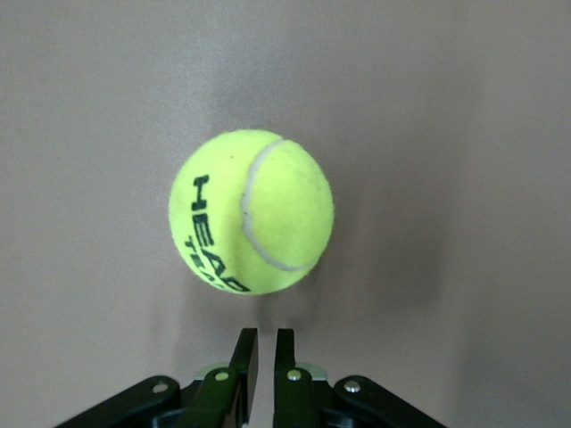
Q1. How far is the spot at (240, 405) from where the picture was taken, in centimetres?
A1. 12.5 centimetres.

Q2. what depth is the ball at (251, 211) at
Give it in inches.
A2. 4.4 inches.

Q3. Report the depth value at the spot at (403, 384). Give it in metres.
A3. 0.186 metres.

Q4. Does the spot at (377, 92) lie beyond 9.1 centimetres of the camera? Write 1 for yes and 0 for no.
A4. 1

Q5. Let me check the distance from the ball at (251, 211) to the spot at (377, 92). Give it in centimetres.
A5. 9.9 centimetres.

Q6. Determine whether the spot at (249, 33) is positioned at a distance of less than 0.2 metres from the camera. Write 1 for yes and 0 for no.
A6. 1

